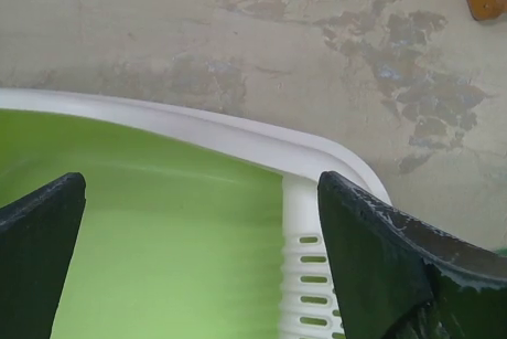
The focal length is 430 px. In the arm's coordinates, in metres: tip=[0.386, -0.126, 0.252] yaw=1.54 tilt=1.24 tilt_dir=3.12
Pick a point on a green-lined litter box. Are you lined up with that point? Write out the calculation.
Green-lined litter box: pixel (200, 266)
Where the gripper would land if lowered vertically: (220, 249)
Offset right in the picture ≈ -0.017 m
Offset up in the picture ≈ -0.014 m
Picture right, in the arm's axes = (cos(yaw), sin(yaw)) = (cos(1.54), sin(1.54)) = (0.031, 1.000)
Picture up, in the arm's axes = (-sin(yaw), cos(yaw)) = (-1.000, 0.031)
Move = offset right · picture right + offset up · picture up = -0.017 · (0.031, 1.000) + (-0.014) · (-1.000, 0.031) = (0.013, -0.017) m
Goal = tip + move = (0.386, -0.126) + (0.013, -0.017) = (0.399, -0.143) m
Distance to move = √(0.013² + (-0.017)²) = 0.021 m
Lined up (within 0.02 m)? 0.021 ≥ 0.02, so no
